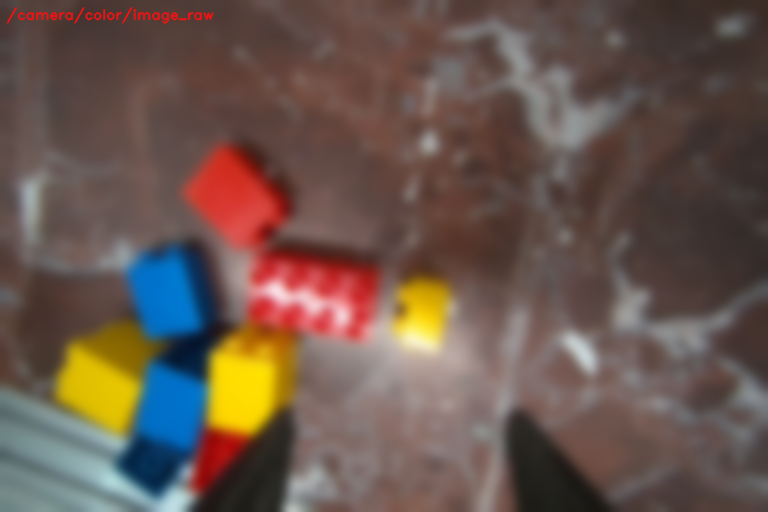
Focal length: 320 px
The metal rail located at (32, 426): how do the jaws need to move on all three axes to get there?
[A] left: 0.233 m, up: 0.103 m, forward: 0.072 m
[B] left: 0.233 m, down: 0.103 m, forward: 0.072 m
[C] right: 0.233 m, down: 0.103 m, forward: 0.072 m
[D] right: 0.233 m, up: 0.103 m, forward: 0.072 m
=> B
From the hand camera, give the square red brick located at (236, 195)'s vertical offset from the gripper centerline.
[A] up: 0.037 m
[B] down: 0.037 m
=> A
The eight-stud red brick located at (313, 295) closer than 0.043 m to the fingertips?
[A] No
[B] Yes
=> A
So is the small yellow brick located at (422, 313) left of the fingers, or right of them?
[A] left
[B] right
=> B
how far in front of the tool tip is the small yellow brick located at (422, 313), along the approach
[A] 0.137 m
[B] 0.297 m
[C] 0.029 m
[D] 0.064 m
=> D
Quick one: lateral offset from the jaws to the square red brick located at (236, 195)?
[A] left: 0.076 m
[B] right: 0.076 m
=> A
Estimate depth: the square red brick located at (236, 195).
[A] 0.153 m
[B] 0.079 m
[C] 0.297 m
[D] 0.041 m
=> A
